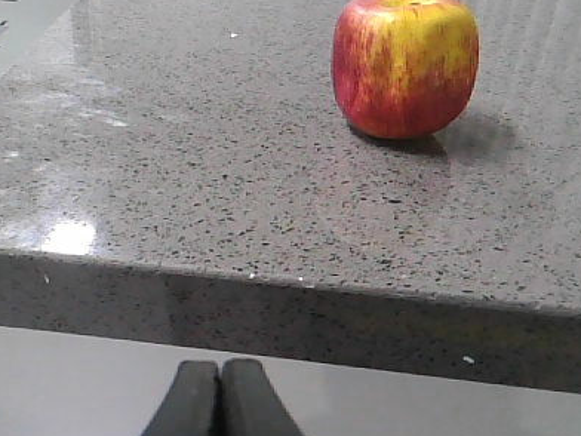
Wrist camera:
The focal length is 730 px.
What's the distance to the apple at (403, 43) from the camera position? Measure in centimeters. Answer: Approx. 34 centimetres
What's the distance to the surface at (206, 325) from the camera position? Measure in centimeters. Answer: Approx. 28 centimetres
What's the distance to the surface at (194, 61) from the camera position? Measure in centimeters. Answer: Approx. 46 centimetres
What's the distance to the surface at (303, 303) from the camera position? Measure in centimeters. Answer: Approx. 27 centimetres
